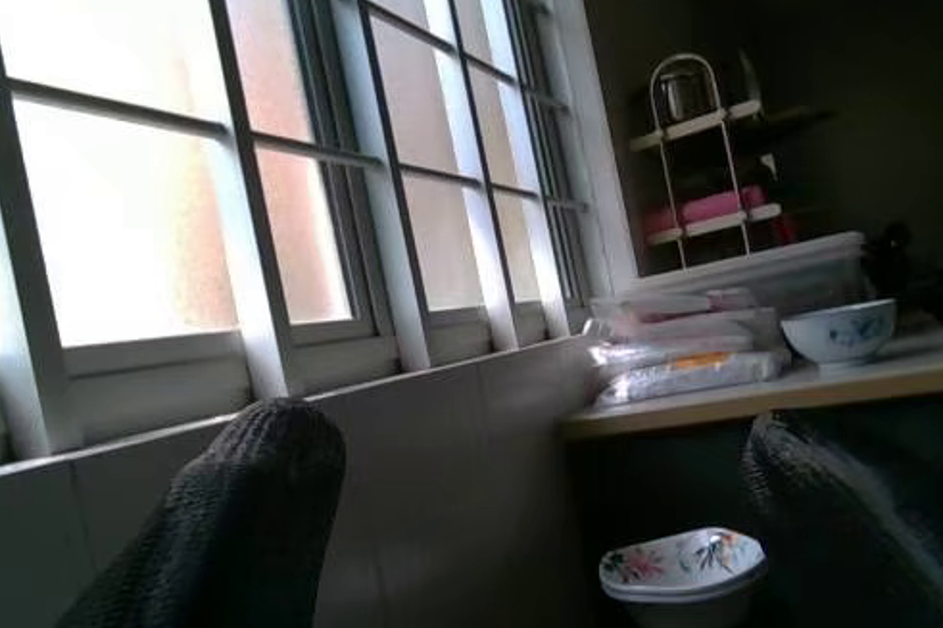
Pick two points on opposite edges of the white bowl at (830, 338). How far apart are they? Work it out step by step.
Actual size ≈ 10.1 cm
Opposite edges: (793, 345), (893, 328)
Size in the image = √((893 − 793)² + (345 − 328)²) = 101 px
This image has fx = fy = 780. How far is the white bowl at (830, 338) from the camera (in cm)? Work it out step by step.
Depth = focal length × actual size ÷ size in the image = 780 × 10.1 ÷ 101 = 78.0 cm
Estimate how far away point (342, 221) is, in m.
0.741
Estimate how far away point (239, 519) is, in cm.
7.2
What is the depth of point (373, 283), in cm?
75.7
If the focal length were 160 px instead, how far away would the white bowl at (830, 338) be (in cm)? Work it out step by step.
Depth = focal length × actual size ÷ size in the image = 160 × 10.1 ÷ 101 = 16.0 cm
